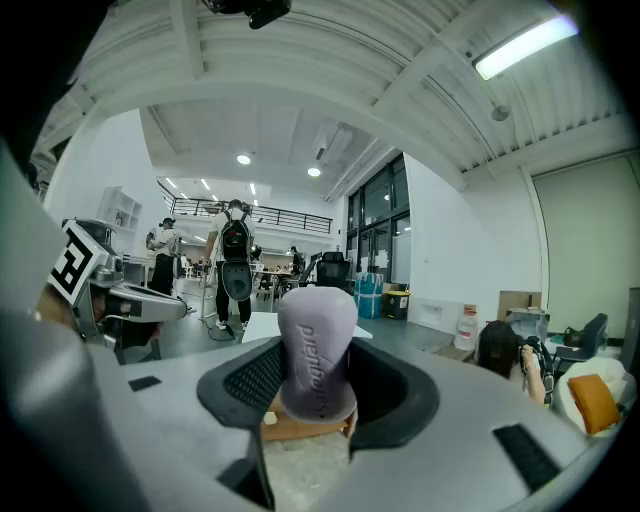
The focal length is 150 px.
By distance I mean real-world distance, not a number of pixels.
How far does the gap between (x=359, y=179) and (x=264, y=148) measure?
3577 millimetres

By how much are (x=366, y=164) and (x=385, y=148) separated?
0.92 m

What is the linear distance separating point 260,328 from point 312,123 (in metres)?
5.27

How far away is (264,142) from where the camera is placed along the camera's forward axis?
165.92 inches

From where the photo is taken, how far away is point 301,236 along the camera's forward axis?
6.27m

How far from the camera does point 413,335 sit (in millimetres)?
1872

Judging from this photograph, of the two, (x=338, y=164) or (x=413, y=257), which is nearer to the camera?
(x=413, y=257)

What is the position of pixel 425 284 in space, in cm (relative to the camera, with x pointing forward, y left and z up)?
(248.3, -195.2, -46.5)

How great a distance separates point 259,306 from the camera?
282.5cm

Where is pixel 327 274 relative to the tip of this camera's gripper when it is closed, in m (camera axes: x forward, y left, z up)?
(2.065, -0.100, -0.163)

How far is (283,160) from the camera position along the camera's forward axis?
504.9 cm

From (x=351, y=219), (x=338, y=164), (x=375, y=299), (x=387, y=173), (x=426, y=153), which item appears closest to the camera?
(x=426, y=153)

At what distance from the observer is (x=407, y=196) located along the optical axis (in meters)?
3.48

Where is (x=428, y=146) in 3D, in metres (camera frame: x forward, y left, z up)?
(1.413, -1.366, 1.441)

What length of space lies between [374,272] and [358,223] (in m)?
2.05

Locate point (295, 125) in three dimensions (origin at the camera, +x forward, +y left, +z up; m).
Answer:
(3.649, 0.772, 4.054)

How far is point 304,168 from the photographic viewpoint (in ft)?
17.93

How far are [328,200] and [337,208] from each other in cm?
68.5

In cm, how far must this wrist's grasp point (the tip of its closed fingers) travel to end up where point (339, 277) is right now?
202.3

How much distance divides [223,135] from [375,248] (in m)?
6.30

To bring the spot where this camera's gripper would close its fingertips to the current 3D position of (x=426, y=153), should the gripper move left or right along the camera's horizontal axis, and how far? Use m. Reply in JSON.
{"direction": "right", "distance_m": 1.332}

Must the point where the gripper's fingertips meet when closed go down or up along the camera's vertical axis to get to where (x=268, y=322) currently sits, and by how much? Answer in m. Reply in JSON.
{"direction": "down", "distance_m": 0.284}

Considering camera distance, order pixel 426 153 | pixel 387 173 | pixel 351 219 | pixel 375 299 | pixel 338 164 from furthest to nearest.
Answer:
1. pixel 351 219
2. pixel 338 164
3. pixel 387 173
4. pixel 375 299
5. pixel 426 153

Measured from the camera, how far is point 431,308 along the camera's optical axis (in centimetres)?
218.6

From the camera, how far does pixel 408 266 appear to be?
3322mm

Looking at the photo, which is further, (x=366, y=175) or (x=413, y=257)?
(x=366, y=175)
